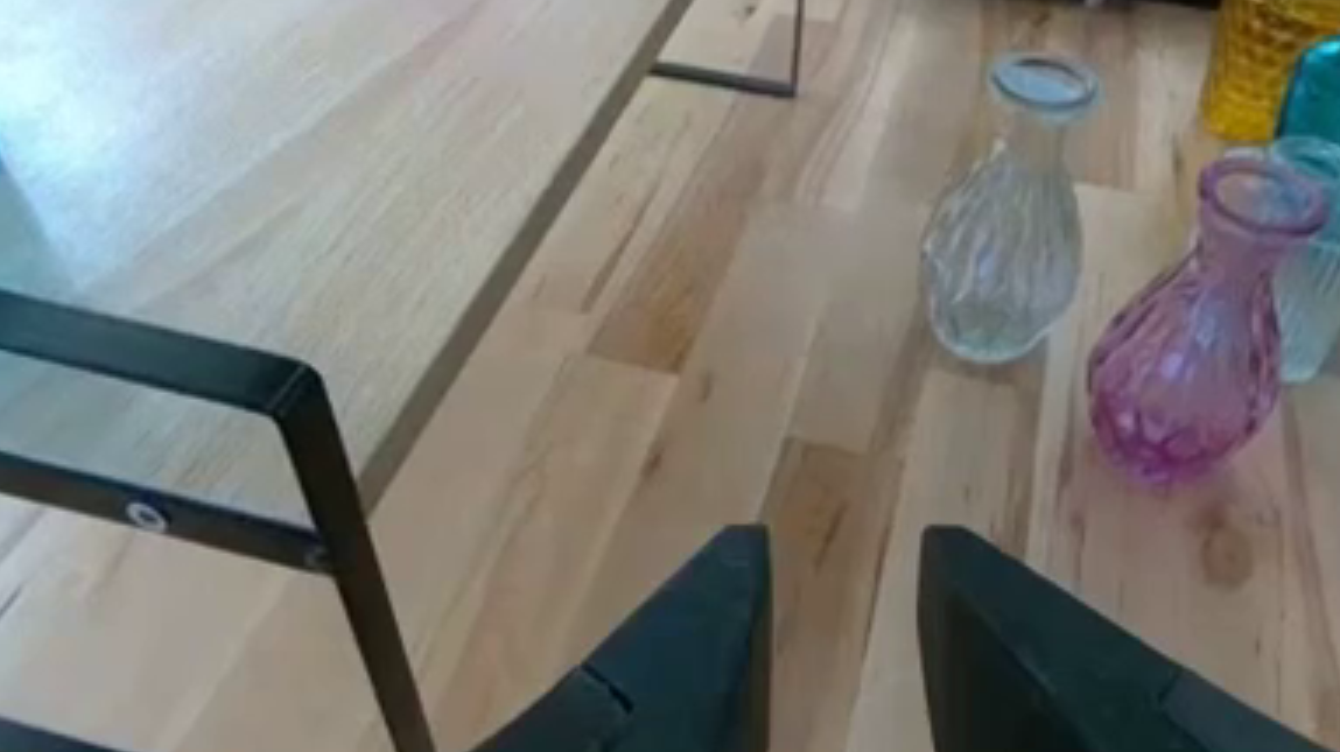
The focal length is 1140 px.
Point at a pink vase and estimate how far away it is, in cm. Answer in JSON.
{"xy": [1187, 348], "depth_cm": 36.2}
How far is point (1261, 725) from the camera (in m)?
0.067
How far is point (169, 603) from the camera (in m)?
0.343
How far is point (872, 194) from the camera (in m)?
0.512
